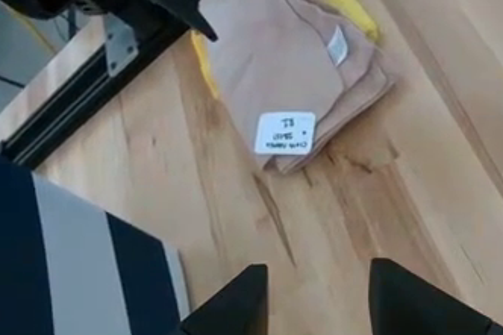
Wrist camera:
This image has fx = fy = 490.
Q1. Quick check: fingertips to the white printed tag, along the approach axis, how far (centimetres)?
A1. 29.0

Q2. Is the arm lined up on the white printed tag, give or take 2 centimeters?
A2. No

